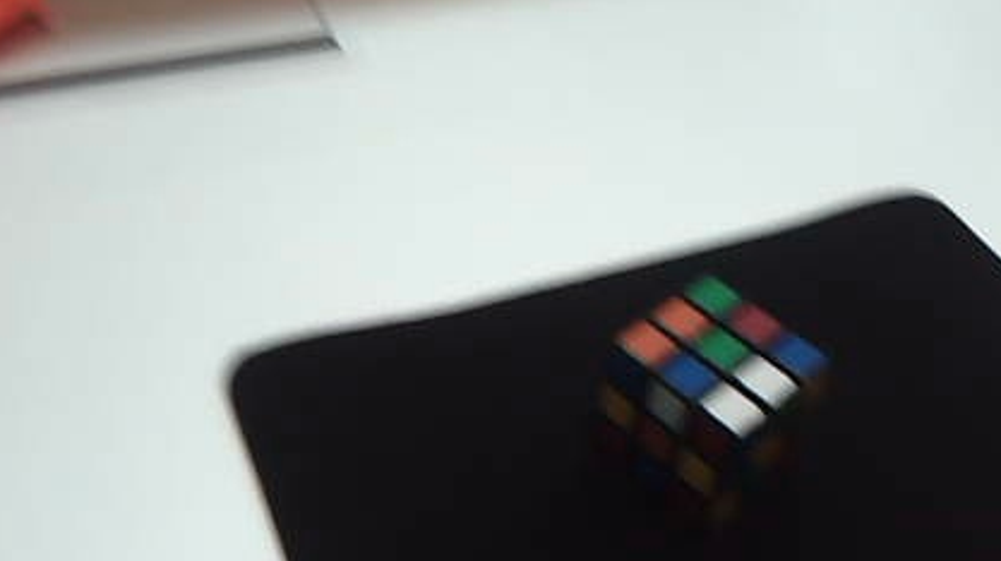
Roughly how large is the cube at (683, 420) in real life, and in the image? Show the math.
Actual span ≈ 7.9 cm
Edges: (641, 483), (762, 307)
Span in pixels = √((762 - 641)² + (483 - 307)²) = 214 px
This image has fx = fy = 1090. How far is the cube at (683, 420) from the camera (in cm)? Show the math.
Distance = focal length · actual span / span in pixels = 1090 · 7.9 / 214 = 40.2 cm
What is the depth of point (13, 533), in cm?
38.8
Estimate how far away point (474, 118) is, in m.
0.569
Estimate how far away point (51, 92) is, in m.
0.556
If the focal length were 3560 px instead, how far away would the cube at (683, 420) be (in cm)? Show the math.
Distance = focal length · actual span / span in pixels = 3560 · 7.9 / 214 = 131.4 cm
